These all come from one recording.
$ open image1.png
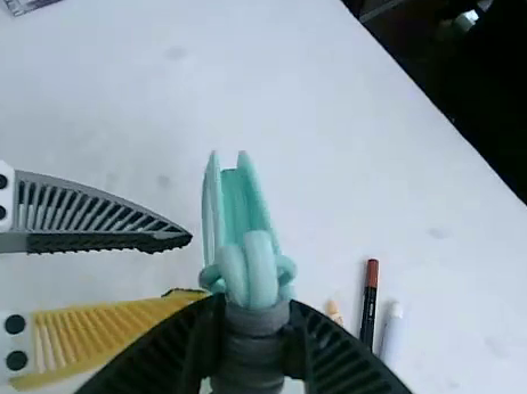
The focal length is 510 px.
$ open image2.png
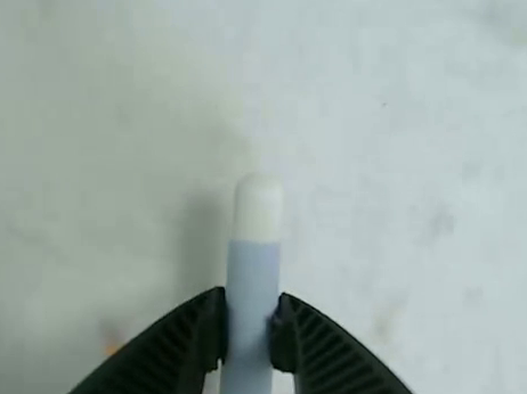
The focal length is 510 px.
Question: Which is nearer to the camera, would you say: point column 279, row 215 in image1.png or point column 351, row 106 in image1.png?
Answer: point column 279, row 215 in image1.png

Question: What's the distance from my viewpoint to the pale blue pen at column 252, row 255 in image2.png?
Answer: 12.9 cm

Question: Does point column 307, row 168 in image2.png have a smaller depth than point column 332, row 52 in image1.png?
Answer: yes

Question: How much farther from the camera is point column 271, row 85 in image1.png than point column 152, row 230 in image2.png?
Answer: 32.9 cm

